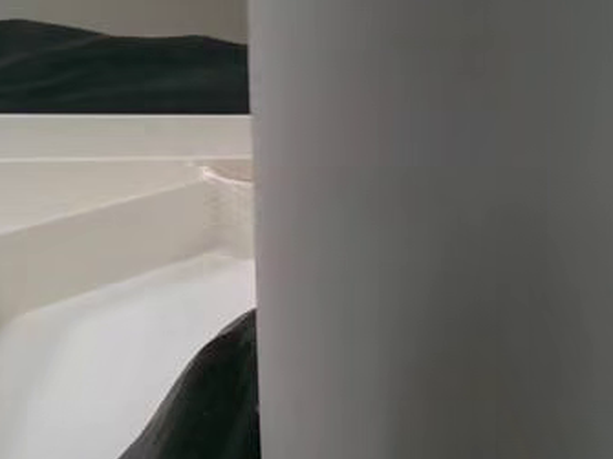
Which is the far one, the surface at [247, 456] or the surface at [37, 320]?
surface at [37, 320]
Is the surface at [520, 28] in excess of 2.8 cm from the lens? (Y/N)
Y.
Can you tell how far the surface at [573, 44] is from the camera? I need it in centimeters. Roughly is fine. Number only.
5
Need depth of the surface at [333, 423] from the camera. I need it in centimeters. Roughly is fine. Number only.
5
Along the viewing direction, how far away is the surface at [182, 405]? I need it in centimeters. Roughly is fine. Number only.
7
